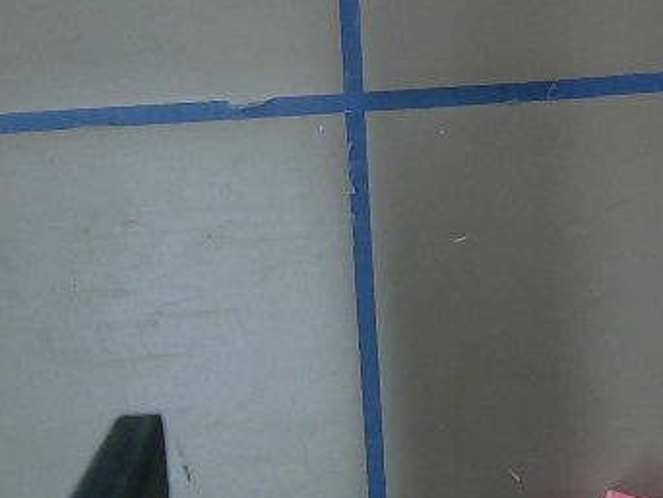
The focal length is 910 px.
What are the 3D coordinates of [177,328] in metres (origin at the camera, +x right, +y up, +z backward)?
(-0.080, -0.041, -0.479)

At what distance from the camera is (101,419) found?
19.37 inches

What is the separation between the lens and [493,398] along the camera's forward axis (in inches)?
18.93

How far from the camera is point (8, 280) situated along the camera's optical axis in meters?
0.476

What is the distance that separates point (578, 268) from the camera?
0.464 metres

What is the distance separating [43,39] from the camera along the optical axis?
44.9cm

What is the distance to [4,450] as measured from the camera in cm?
49.8

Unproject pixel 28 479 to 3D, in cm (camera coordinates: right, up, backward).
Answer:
(-16.3, -12.4, -50.1)

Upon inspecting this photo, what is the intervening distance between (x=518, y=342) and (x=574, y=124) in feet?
0.382

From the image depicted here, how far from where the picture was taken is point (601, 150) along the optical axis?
450 mm

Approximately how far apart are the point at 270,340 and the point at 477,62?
0.584ft

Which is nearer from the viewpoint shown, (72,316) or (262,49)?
(262,49)

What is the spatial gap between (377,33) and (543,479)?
253 mm

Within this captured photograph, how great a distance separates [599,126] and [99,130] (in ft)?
0.822

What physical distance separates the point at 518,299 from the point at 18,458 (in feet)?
0.918

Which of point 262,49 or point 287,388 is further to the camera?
point 287,388

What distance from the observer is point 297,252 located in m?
0.468

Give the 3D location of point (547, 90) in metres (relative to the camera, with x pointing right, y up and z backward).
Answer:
(0.108, 0.079, -0.444)

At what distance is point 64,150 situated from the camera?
460mm

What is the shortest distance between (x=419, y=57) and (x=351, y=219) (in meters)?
0.089

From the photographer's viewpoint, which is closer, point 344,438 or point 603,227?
point 603,227
